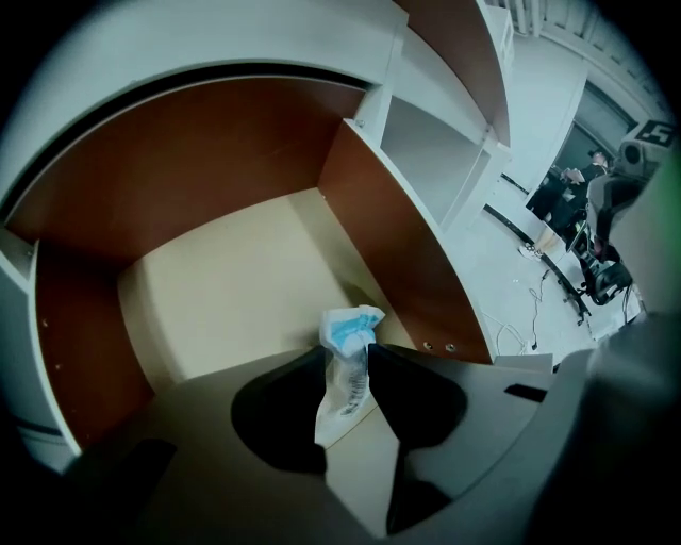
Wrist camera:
Q1. Give me the range from the camera to the spot at pixel (201, 248). Answer in inches. A rough figure will do. Write numbers in words.
A1. Five inches.

Q2. Estimate how far from the lens the spot at pixel (265, 238) is. Answer in inches. A rough figure will do. Write numbers in words.
A2. Six inches.

Q3. Give the pixel coordinates of the open desk drawer. If something is missing from the image, reply "skip".
A3. (223, 278)

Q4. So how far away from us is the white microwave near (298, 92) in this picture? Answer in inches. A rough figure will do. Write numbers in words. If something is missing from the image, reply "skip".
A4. skip

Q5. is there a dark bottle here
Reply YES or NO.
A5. NO.

